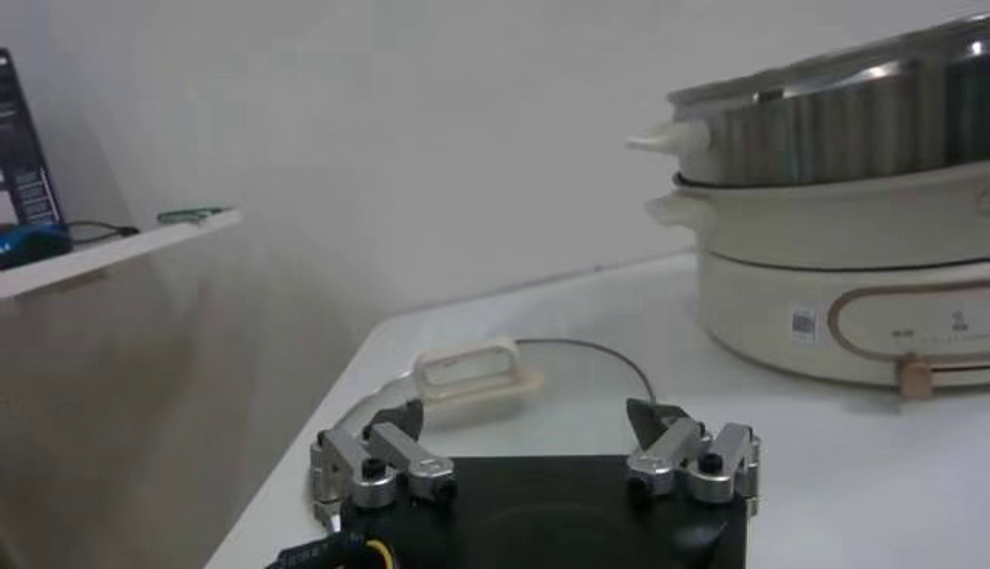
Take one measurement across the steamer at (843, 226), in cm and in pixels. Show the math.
Actual size: about 21.2 cm
Endpoints: (804, 61), (881, 386)
Size in pixels = sqrt((881 - 804)^2 + (386 - 61)^2) = 334 px
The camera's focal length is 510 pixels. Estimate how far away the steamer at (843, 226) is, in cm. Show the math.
Distance from the camera = focal length * actual size / size in pixels = 510 * 21.2 / 334 = 32.4 cm
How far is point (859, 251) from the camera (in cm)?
31.4
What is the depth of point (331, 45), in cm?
67.7
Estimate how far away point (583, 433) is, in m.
0.378
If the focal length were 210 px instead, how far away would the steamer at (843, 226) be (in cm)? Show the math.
Distance from the camera = focal length * actual size / size in pixels = 210 * 21.2 / 334 = 13.3 cm
